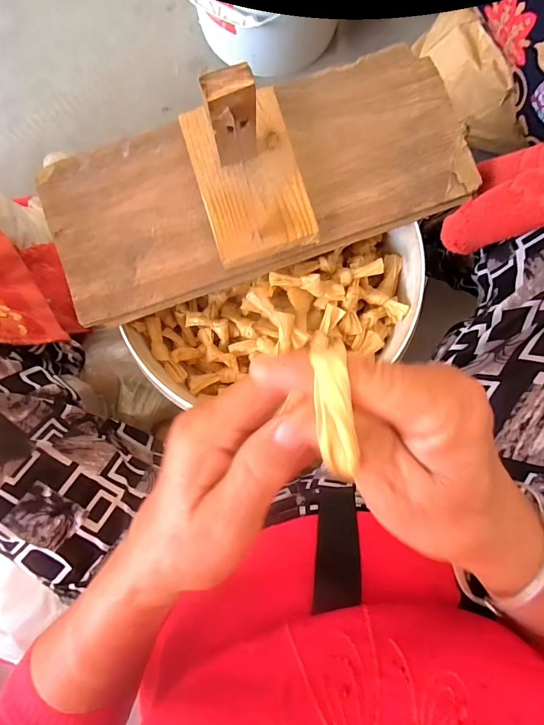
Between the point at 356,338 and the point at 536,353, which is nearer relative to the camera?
the point at 536,353

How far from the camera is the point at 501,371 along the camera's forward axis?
0.314 m

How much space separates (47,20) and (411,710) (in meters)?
1.115

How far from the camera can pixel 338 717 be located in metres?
0.198

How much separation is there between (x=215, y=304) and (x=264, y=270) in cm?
7.6

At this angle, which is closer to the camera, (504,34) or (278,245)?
(278,245)

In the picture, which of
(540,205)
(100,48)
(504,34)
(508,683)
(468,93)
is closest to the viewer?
(508,683)

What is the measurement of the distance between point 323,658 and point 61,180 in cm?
44.0

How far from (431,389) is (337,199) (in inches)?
10.87

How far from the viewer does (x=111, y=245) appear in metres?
0.379

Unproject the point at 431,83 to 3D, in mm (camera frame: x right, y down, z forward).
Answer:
(149, -260, 376)

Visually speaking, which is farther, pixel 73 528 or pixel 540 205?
pixel 73 528

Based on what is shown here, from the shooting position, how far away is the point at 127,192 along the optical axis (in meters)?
0.380

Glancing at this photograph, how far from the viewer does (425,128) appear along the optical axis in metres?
0.373

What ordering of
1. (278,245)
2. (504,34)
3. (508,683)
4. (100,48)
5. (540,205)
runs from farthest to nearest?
(100,48) > (504,34) > (278,245) > (540,205) > (508,683)

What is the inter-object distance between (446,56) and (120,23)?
1.964 feet

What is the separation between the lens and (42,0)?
0.769 m

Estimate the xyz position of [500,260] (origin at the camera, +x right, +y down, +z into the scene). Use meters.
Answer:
(0.195, -0.087, 0.344)

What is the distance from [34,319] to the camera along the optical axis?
1.434ft

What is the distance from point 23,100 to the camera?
2.432ft

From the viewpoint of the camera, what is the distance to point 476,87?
0.591 meters

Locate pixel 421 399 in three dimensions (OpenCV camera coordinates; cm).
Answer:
(5.4, 1.3, 14.6)

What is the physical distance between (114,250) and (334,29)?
26.25 inches
